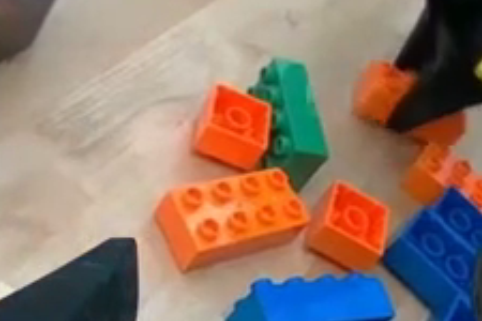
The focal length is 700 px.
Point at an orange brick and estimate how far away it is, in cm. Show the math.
Pixel: (230, 217)
Edge pixels: (164, 234), (295, 196)
Size in pixels = sqrt((295 - 164)^2 + (234 - 196)^2) = 136 px
Physical size ≈ 6.5 cm
Depth = focal length * physical size / size in pixels = 700 * 6.5 / 136 = 33.5 cm
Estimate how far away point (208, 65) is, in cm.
39.6
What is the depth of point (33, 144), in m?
0.309
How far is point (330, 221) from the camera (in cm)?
33.6
